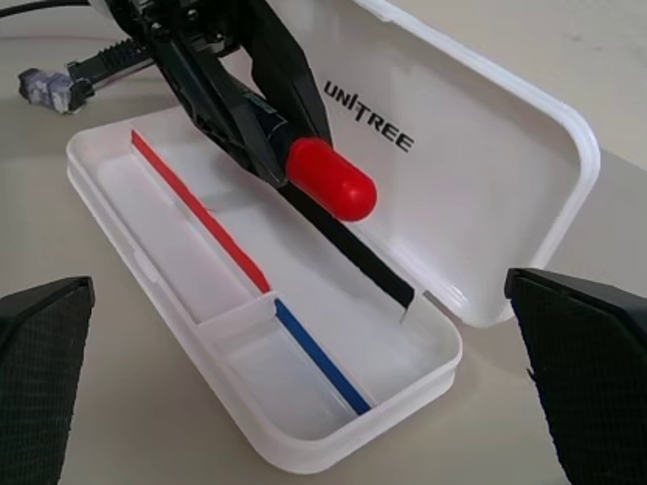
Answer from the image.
Compute the depth of point column 394, row 113 in camera coordinates. [centimeters]
=> 23.3 centimetres
distance from camera to point column 380, row 347 in centimeters?
=> 23.6 centimetres
In three-dimensional space, how far apart are point column 39, row 206 and point column 380, row 347 in centimeters?
=> 17.2 centimetres
